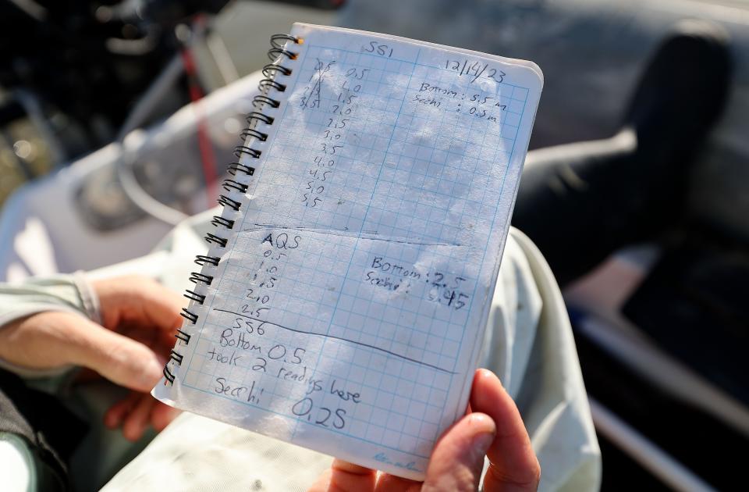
How much jaw opening does the spiral binding wire at column 234, row 184 require? Answer: Roughly 1 cm
The length of the spiral binding wire at column 234, row 184 is what? Answer: Roughly 16 cm
